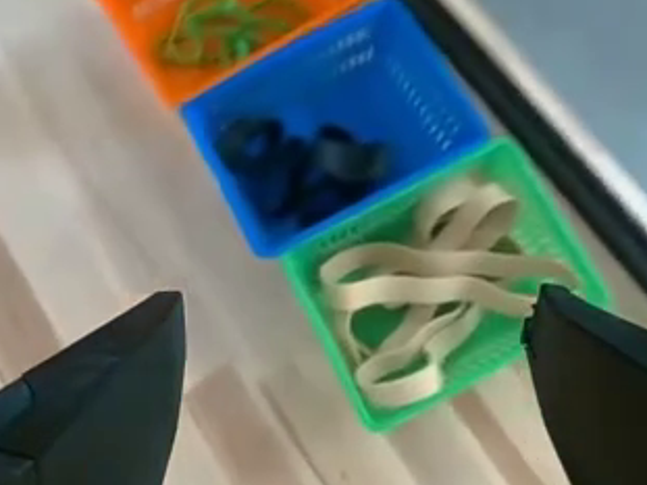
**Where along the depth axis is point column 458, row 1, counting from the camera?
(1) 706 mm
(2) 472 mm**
(2)

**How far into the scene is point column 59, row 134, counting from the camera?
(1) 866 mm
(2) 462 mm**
(2)

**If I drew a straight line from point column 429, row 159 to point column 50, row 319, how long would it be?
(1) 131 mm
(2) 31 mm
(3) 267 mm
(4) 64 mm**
(3)

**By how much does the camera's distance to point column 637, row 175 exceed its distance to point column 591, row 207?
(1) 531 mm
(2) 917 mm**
(2)

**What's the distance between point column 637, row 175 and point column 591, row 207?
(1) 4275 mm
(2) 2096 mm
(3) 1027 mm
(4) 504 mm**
(3)

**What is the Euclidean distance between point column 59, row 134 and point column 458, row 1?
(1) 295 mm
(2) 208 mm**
(1)

